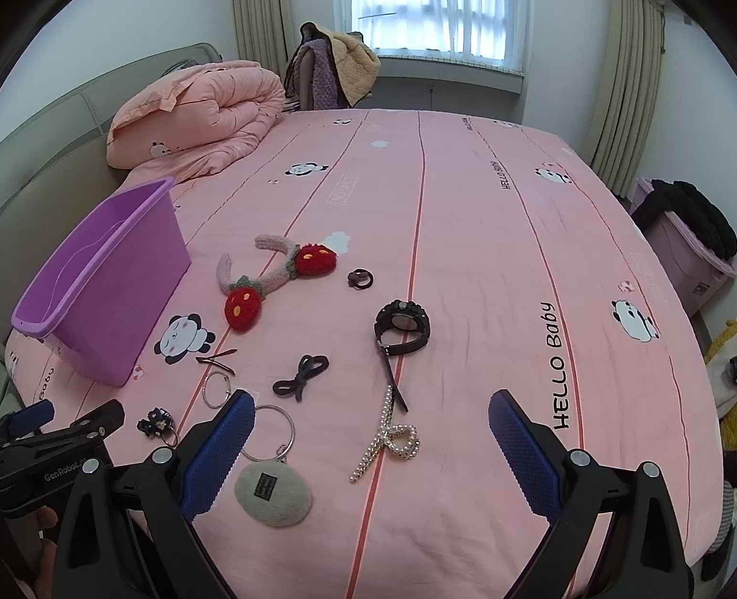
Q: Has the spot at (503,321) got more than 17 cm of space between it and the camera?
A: Yes
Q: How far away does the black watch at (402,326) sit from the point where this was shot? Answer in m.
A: 0.380 m
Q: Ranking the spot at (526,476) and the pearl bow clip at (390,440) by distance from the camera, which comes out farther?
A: The pearl bow clip at (390,440)
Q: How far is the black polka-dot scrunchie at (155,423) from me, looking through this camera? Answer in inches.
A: 10.6 in
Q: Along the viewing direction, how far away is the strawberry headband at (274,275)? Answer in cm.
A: 43.5 cm
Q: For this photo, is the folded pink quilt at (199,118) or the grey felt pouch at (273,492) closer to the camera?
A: The grey felt pouch
